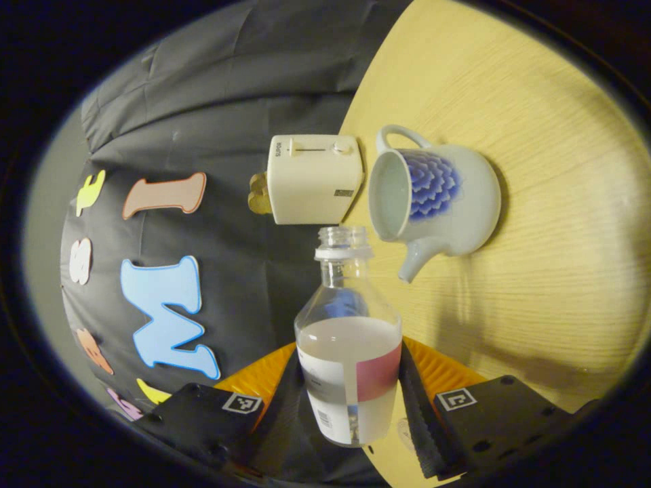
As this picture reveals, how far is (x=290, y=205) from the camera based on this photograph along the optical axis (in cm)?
38.6

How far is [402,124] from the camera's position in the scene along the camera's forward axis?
0.205 metres

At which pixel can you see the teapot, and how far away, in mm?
(431, 196), 99 mm

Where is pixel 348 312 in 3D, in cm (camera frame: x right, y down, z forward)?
(1.1, 3.8, 10.2)

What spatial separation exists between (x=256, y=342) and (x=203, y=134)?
62.3 cm

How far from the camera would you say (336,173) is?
32.3 centimetres

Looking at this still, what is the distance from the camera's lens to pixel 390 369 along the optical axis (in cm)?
9.5

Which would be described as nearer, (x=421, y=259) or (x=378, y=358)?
(x=378, y=358)

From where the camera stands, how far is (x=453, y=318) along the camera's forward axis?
0.153 m

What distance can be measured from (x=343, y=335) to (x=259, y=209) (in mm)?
394

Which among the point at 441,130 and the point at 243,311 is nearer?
the point at 441,130

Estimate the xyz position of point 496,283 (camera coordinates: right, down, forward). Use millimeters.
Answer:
(115, 31, 112)

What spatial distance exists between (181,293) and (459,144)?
0.628 metres

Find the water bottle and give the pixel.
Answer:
(349, 338)

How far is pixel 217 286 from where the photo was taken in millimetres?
485

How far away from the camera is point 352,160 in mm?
326

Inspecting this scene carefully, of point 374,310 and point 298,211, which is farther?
point 298,211

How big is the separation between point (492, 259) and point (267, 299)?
0.483 m

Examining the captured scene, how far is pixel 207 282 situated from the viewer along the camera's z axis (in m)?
0.482
